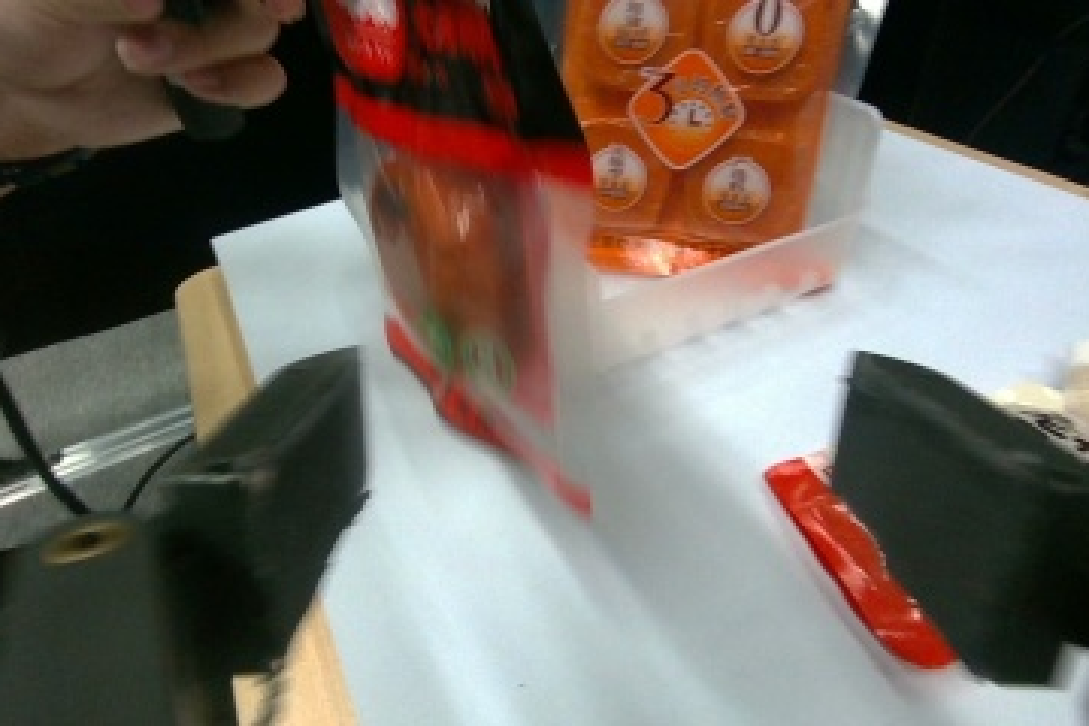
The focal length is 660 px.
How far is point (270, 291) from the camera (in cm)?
44.1
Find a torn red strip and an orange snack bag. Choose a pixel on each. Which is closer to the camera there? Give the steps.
Torn red strip: pixel (854, 570), depth ≈ 23.0 cm
Orange snack bag: pixel (697, 104), depth ≈ 35.3 cm
Comparison: 23.0 < 35.3
Closer: torn red strip
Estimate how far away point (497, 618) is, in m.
0.25
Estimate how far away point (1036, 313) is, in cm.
33.7
